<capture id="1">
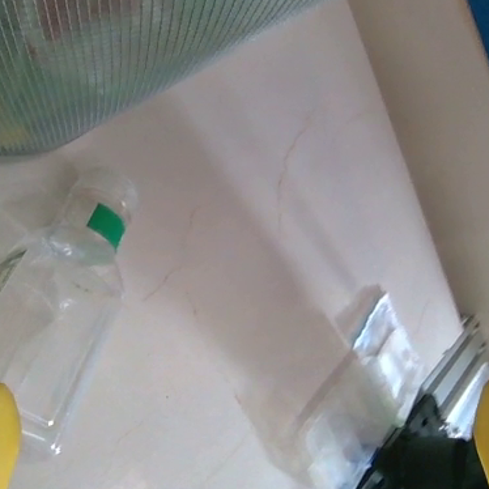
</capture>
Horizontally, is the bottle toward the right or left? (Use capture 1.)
left

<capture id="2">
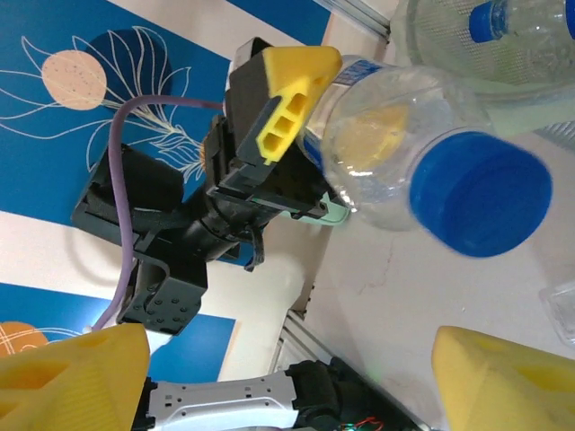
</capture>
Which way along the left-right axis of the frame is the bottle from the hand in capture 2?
right

